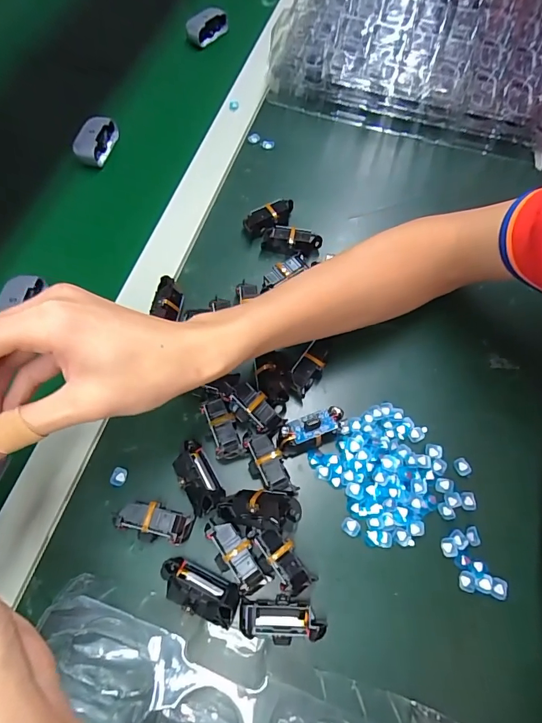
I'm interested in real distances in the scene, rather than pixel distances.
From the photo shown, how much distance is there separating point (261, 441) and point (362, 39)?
1.624 feet

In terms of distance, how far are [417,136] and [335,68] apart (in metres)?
0.117

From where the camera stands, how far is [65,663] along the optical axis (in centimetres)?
25.5

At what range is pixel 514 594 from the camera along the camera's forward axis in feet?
0.926

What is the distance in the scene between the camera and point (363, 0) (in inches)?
20.82

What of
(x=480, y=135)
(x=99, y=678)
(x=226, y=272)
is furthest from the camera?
(x=480, y=135)

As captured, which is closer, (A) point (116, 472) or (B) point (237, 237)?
(A) point (116, 472)

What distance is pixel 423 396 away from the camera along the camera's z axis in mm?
342

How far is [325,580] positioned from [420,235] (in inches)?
10.28

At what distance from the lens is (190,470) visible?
0.970 feet

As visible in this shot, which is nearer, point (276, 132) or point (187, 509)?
point (187, 509)

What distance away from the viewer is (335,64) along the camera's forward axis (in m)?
0.465

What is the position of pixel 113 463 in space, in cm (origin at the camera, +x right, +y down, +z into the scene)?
(-11.9, 7.7, 31.7)

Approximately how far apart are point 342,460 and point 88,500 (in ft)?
0.625

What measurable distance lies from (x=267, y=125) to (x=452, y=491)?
1.402 feet

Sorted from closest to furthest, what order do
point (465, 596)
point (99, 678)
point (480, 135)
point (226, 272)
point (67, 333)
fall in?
point (67, 333) → point (99, 678) → point (465, 596) → point (226, 272) → point (480, 135)

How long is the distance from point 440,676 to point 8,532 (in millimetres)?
306

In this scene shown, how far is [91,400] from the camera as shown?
21.9 centimetres

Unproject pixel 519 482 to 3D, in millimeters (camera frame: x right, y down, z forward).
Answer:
(187, 91, 315)

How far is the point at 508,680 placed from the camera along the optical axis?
26.6 centimetres

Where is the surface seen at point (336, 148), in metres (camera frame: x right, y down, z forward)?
(0.077, -0.250, 0.497)

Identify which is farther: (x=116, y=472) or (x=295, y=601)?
(x=116, y=472)

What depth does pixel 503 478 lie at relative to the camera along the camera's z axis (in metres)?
0.316
